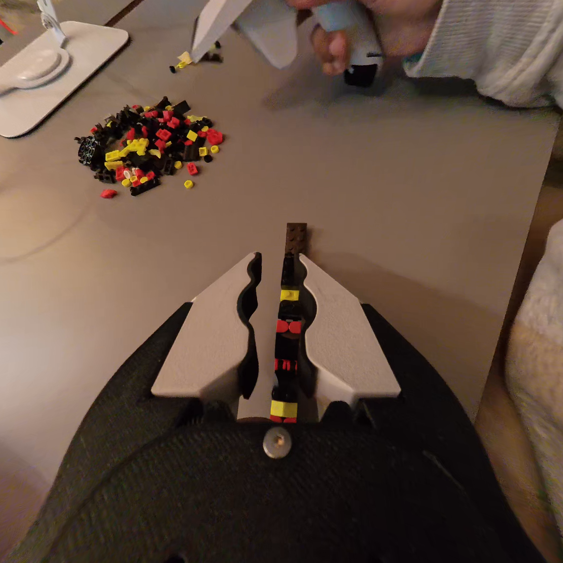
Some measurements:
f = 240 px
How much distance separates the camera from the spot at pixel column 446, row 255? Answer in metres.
approx. 0.174 metres
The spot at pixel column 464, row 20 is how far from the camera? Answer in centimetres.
approx. 17.0 centimetres
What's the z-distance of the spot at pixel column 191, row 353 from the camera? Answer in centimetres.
approx. 7.4 centimetres
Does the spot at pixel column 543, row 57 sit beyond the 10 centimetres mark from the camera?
yes
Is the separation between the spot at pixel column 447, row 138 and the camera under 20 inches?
yes
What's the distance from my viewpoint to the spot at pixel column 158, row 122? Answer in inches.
approx. 10.0 inches
